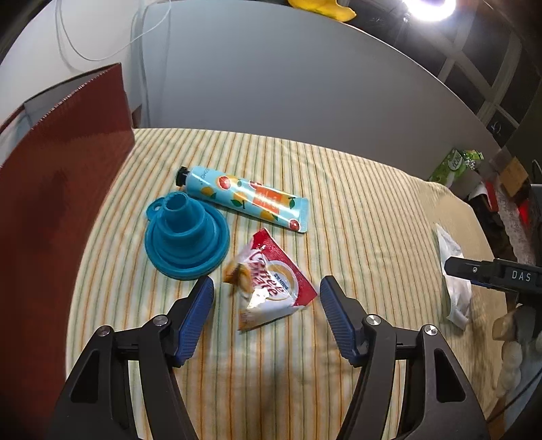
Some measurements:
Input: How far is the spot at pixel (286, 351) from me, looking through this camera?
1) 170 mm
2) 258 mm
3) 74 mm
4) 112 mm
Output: 4) 112 mm
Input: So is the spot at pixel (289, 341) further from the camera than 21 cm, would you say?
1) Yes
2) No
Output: 2) No
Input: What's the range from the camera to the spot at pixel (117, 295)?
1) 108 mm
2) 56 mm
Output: 1) 108 mm
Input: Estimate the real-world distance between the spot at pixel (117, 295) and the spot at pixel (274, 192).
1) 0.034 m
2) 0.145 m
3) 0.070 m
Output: 2) 0.145 m
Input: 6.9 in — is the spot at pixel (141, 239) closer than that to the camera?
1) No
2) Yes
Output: 2) Yes
